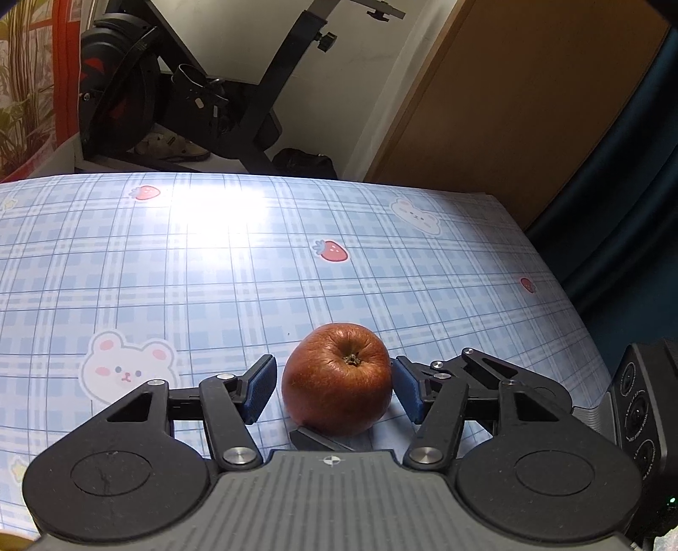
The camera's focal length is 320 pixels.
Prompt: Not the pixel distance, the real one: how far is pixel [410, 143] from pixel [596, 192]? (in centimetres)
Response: 31.5 centimeters.

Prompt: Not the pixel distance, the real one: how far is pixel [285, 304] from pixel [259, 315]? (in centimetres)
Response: 2.0 centimeters.

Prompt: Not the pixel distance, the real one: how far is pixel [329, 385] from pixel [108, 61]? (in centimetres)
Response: 94.0 centimeters.

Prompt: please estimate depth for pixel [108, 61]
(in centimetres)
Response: 50.5 centimeters.

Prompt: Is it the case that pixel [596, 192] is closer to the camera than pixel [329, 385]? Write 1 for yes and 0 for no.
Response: 0

